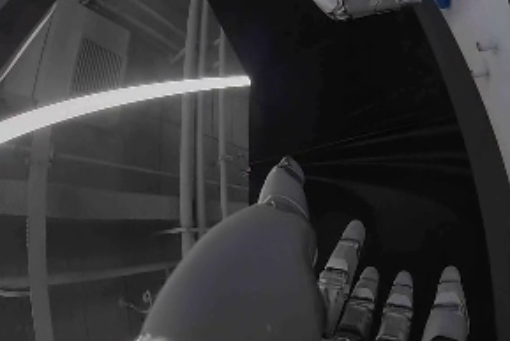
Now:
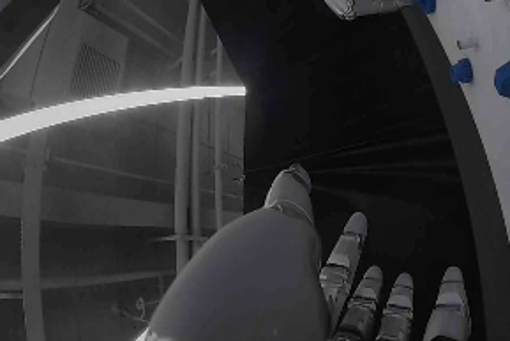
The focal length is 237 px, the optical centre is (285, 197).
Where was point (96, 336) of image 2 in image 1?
[103, 330]
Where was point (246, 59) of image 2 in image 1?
[249, 49]
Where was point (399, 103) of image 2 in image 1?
[406, 93]
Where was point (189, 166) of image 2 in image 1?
[194, 159]
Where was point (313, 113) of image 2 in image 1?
[319, 104]
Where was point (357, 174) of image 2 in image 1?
[364, 165]
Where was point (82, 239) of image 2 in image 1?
[88, 234]
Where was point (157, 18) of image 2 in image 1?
[159, 10]
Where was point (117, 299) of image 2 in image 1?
[124, 293]
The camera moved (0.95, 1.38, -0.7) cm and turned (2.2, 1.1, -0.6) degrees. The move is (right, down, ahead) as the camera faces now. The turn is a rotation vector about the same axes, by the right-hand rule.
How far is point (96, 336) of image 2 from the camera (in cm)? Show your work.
Match in image 1: (103, 330)
Lens distortion: too large to triangulate
Depth: about 183.6 cm
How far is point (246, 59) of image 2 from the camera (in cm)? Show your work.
Match in image 1: (249, 49)
Lens distortion: too large to triangulate
Depth: about 157.7 cm
